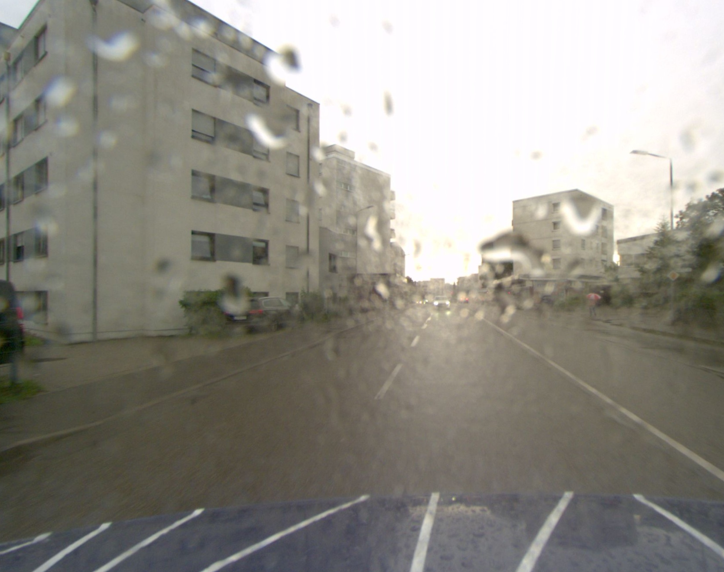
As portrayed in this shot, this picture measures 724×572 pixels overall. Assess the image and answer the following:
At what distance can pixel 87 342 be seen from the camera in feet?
60.1

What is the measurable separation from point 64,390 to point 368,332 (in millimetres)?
11078

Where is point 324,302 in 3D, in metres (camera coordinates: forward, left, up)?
(23.16, 1.84, -0.94)

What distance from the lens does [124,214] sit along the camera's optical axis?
63.3 feet

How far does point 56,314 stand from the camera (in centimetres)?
1868

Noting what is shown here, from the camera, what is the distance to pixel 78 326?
713 inches

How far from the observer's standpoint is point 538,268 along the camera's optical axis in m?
56.4

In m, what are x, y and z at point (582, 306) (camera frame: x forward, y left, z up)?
(33.18, -20.45, -1.89)

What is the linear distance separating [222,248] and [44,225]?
6.65m

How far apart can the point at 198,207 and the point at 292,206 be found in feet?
19.0

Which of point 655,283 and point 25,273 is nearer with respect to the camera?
point 25,273

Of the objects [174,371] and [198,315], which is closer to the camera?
[174,371]

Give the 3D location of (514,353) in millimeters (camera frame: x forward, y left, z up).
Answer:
(9760, -4047, -1788)

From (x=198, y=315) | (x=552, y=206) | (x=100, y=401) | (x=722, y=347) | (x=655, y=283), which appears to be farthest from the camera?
(x=552, y=206)

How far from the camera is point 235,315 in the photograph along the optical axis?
1640 cm

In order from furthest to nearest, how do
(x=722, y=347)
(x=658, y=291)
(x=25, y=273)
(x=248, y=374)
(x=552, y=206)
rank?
(x=552, y=206) → (x=658, y=291) → (x=25, y=273) → (x=722, y=347) → (x=248, y=374)

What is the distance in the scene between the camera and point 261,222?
2267 centimetres

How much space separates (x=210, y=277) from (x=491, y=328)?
44.4 feet

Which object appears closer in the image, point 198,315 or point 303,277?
point 198,315

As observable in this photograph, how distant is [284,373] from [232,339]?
753 cm

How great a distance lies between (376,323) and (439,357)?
1288cm

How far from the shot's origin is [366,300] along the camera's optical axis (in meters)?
37.4

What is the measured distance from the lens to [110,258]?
18.9 metres
